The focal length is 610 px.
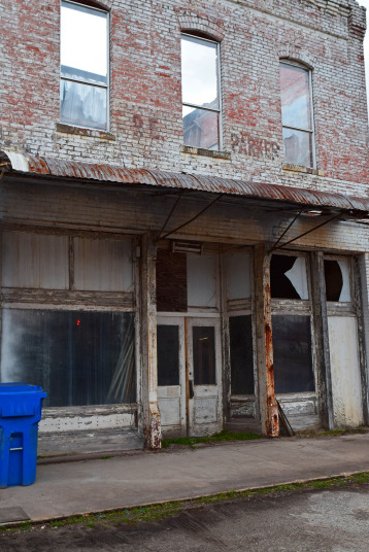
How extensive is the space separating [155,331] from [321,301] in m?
3.89

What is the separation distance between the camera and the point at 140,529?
5859 millimetres

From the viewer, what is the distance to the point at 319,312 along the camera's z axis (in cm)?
1222

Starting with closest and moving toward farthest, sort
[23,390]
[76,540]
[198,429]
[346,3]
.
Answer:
[76,540], [23,390], [198,429], [346,3]

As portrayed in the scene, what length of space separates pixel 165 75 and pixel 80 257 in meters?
3.45

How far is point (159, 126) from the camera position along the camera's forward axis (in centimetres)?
1018

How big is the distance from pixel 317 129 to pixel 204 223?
3.58 m

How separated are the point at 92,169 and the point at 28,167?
3.20 ft

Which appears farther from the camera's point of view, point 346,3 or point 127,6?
point 346,3

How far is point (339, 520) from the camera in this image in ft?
20.4

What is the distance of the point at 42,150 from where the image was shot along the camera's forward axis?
892cm

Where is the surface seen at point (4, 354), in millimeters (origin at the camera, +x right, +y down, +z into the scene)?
(-2619, 1148, 8811)

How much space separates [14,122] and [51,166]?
2.04 meters

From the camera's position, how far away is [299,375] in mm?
12006

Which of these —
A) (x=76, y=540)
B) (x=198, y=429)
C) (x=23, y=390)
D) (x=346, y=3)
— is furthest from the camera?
(x=346, y=3)

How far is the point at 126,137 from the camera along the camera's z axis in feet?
32.1

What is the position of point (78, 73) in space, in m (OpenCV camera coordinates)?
(-1.68, -3.21, 9.62)

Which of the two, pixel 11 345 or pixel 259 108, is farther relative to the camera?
pixel 259 108

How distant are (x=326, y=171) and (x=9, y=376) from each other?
289 inches

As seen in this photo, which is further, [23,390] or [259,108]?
[259,108]

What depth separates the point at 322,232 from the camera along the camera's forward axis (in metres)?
12.1

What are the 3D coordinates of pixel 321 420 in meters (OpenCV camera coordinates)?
(2.67, 2.83, 12.09)

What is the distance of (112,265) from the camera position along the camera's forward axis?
33.0 feet
